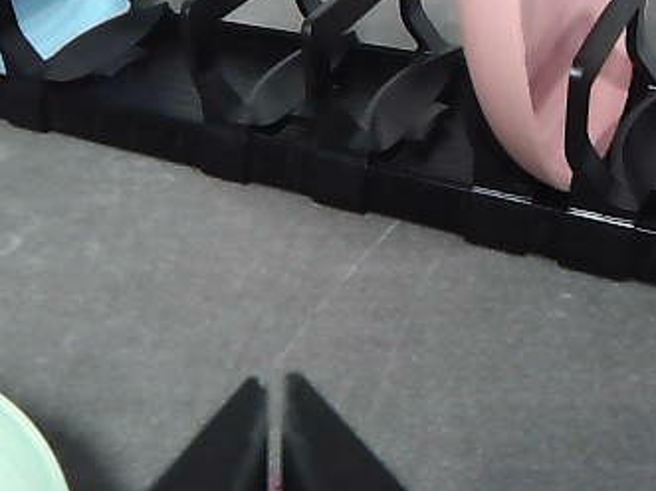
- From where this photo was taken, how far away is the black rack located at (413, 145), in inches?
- About 15.3 in.
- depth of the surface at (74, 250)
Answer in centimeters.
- About 35.5 cm.
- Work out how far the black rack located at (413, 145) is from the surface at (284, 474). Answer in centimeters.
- About 29.6 cm.
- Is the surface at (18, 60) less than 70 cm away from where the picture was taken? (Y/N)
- Y.
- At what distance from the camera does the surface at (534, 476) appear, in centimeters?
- About 26.1 cm.
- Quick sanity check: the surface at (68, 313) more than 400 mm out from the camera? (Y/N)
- N.
